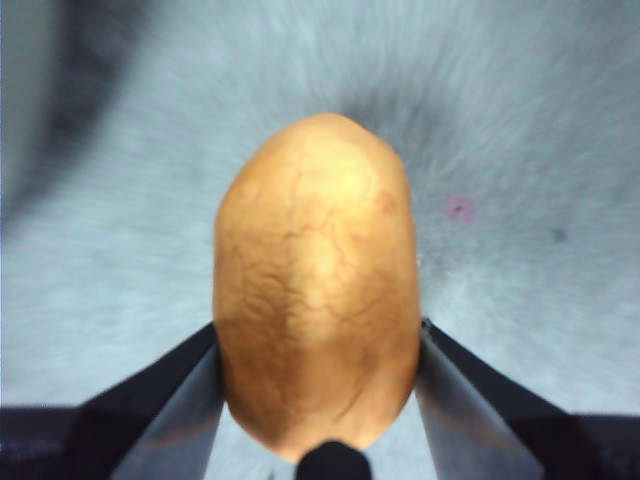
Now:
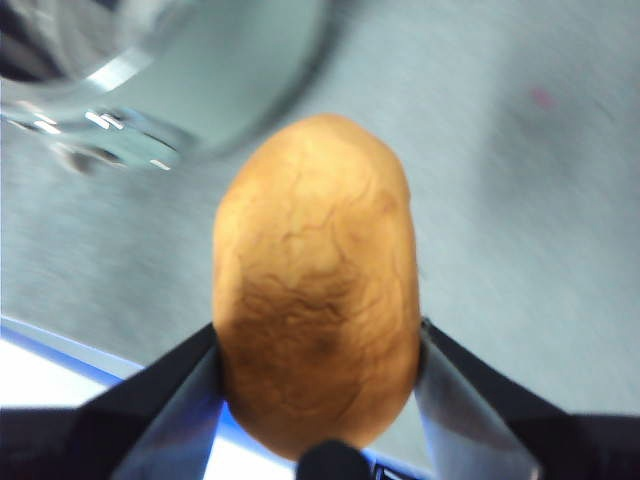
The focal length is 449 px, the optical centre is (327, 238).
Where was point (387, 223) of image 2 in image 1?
moved
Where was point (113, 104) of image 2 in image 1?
out of view
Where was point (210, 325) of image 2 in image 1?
on the gripper
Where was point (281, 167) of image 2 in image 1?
moved
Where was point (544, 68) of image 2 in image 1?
[455, 149]
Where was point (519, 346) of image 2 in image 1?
out of view
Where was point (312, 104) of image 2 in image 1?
[65, 197]
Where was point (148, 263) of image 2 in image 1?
out of view
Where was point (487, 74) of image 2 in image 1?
hidden
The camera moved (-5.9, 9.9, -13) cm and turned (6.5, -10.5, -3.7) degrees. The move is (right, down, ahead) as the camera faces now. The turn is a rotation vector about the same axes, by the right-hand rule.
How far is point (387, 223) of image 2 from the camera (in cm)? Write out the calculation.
Same point in image 1: it moved, so can't triangulate
Estimated depth ≈ 9.9 cm
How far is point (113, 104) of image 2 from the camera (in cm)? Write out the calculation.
Same point in image 1: out of view, so can't triangulate
Estimated depth ≈ 23.1 cm
